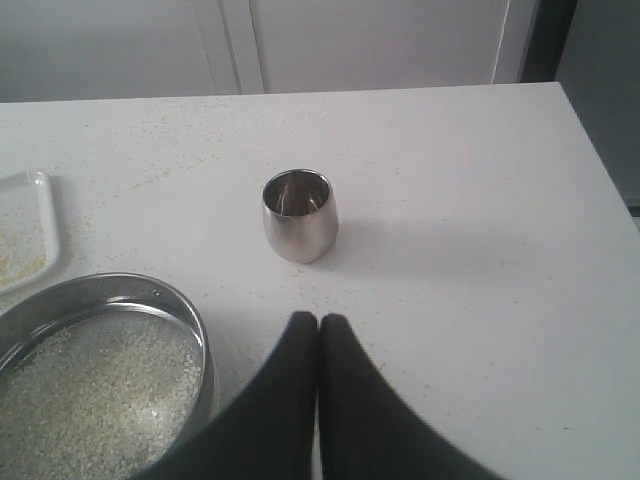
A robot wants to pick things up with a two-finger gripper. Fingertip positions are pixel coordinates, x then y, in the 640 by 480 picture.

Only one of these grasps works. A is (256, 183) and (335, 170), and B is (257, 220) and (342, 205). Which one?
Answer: B

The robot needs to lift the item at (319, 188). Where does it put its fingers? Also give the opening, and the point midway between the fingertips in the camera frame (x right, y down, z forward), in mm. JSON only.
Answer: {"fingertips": [[254, 221], [345, 206]], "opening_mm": 90, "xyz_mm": [-18, -6, 485]}

